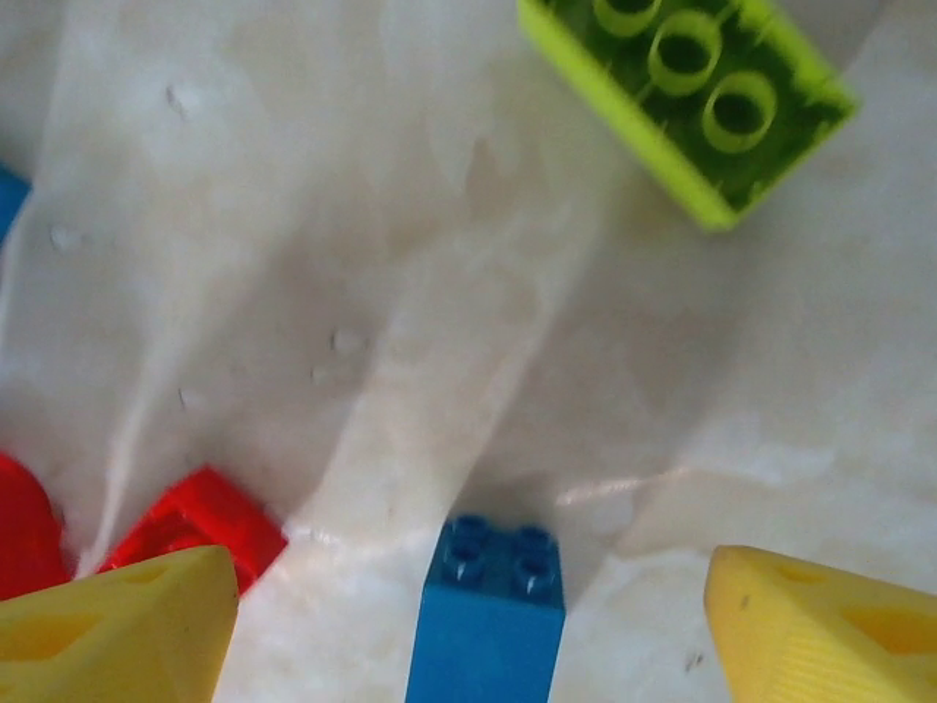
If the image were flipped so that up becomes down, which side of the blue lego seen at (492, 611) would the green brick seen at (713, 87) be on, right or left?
Right.
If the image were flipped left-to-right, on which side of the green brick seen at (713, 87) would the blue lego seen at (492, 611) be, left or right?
Right.
